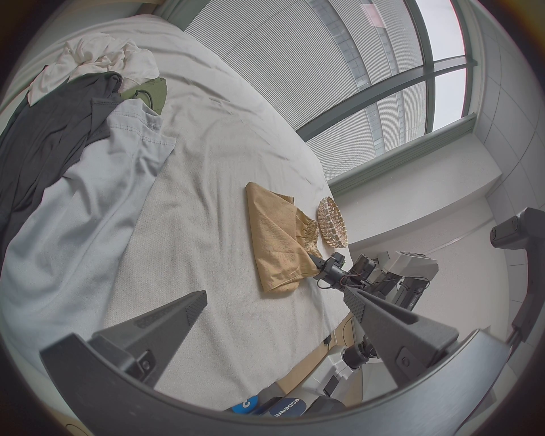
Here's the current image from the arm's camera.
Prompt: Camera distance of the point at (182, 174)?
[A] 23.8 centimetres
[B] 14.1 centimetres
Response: [A] 23.8 centimetres

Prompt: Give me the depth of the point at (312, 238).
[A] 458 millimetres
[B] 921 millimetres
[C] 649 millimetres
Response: [A] 458 millimetres

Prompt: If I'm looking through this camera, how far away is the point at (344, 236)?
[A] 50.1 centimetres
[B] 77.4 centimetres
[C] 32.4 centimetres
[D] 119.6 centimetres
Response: [B] 77.4 centimetres

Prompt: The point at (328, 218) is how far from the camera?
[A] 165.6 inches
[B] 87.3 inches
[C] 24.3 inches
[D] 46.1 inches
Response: [C] 24.3 inches

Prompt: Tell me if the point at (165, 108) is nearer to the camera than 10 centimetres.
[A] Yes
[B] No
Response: [B] No

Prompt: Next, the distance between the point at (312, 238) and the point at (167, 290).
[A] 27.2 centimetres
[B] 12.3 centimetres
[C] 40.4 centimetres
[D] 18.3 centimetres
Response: [C] 40.4 centimetres

